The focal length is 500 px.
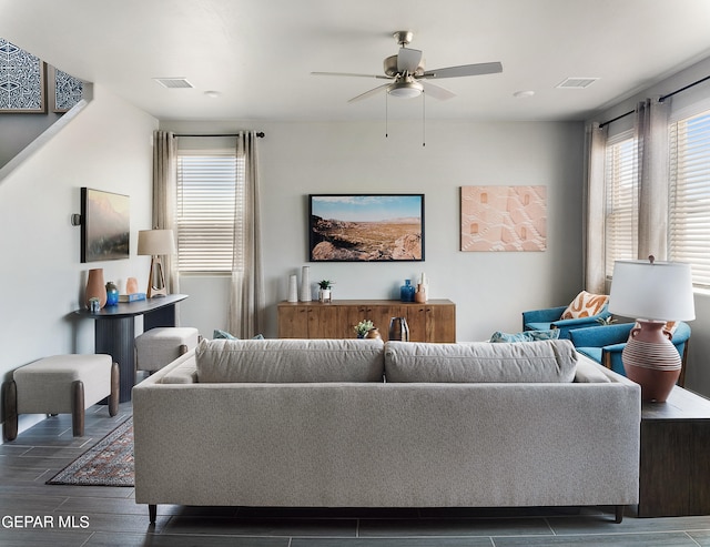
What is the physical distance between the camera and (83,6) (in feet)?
9.87

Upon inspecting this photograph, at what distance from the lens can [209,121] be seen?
5.96m

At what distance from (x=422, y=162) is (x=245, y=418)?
444 cm

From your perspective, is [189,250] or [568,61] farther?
[189,250]

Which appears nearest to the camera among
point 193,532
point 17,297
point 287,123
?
point 193,532

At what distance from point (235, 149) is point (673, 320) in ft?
16.1

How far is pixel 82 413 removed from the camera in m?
3.39

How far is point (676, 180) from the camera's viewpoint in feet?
14.2

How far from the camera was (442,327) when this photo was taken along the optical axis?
5.54 metres

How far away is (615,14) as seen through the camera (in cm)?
315

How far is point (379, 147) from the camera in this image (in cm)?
597

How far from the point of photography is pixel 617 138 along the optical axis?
17.3 feet

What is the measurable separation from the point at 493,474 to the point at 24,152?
12.9ft

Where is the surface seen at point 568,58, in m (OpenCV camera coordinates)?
(1.67, -1.68, 3.91)

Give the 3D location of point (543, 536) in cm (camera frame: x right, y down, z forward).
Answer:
(83, 116, 221)

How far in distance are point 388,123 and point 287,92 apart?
157 centimetres

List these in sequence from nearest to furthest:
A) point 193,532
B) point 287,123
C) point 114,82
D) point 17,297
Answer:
point 193,532
point 17,297
point 114,82
point 287,123

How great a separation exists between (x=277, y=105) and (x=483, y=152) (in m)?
2.47

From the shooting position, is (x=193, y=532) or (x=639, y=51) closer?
(x=193, y=532)

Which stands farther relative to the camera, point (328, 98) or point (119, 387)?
point (328, 98)

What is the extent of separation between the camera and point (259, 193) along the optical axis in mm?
5844

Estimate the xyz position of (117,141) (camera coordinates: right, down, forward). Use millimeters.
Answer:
(-2356, -1307, 4953)

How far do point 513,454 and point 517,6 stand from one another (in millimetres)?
2567
